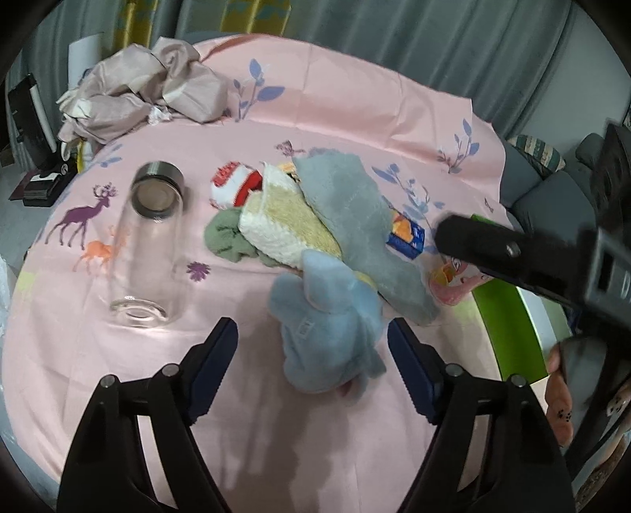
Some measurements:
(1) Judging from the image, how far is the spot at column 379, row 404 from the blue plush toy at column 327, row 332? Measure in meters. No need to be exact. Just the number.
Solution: 0.11
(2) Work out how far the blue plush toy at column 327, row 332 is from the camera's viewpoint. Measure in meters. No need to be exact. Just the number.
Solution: 0.14
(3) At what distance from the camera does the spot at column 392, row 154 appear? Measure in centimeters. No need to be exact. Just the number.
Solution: 51
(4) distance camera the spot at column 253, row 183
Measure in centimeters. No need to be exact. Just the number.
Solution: 27
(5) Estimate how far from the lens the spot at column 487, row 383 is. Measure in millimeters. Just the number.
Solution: 62
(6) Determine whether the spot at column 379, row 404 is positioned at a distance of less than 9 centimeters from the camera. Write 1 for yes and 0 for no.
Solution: 0
